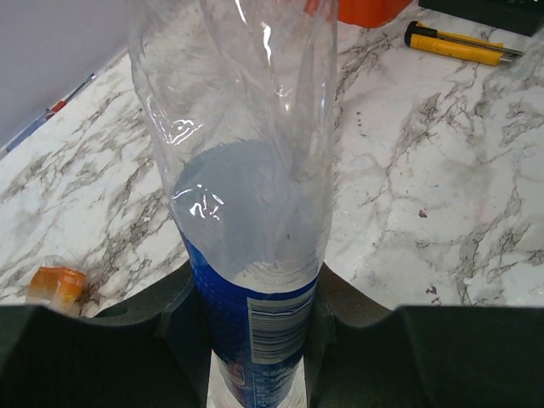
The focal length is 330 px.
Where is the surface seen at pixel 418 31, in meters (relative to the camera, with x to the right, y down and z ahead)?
(0.192, -0.236, 0.441)

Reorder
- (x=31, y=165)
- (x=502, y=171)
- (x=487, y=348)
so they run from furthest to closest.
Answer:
(x=31, y=165) → (x=502, y=171) → (x=487, y=348)

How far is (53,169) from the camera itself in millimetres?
492

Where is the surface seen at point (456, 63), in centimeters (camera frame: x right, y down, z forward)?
(23.5, -18.8, 42.7)

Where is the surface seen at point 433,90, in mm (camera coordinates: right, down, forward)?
(199, -147, 414)

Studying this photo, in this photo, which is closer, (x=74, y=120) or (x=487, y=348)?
(x=487, y=348)

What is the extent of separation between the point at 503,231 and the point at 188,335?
1.112ft

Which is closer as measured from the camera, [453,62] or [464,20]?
[453,62]

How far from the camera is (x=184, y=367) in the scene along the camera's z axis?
0.083 metres

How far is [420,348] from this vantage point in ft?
0.108

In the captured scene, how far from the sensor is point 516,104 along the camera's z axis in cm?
38.1

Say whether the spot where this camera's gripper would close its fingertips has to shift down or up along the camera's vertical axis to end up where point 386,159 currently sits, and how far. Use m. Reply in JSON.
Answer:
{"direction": "up", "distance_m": 0.075}

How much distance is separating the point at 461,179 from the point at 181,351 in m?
0.358

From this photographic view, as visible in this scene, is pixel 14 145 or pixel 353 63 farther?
pixel 14 145

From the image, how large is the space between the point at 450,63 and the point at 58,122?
0.596 m

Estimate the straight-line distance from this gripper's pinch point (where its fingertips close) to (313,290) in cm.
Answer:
5.8

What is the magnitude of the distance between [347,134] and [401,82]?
107mm

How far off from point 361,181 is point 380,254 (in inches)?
3.45

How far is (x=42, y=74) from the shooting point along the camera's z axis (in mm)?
543

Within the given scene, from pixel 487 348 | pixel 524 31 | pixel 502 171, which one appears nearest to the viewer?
pixel 487 348

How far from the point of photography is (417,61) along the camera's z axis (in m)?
0.442

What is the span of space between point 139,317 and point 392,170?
352mm

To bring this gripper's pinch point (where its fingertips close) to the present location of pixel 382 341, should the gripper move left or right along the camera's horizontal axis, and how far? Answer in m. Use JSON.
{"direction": "right", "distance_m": 0.021}

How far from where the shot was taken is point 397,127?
0.401m

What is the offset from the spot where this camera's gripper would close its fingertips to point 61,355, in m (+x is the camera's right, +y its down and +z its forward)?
(-0.020, -0.001, -0.108)

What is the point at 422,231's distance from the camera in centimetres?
33.7

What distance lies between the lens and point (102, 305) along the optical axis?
37.3 cm
